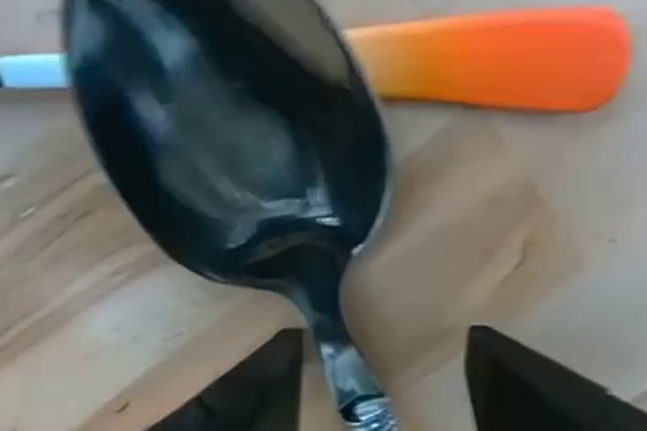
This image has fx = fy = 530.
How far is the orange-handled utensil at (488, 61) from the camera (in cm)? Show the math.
Physical span: about 1.4 cm
Edge pixels: (488, 12), (488, 105)
Span in the image = 105 - 12 = 93 px
Depth = focal length * physical span / span in the image = 530 * 1.4 / 93 = 8.0 cm
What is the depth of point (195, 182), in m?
0.078
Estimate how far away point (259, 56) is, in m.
0.072
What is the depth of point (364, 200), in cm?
8.3
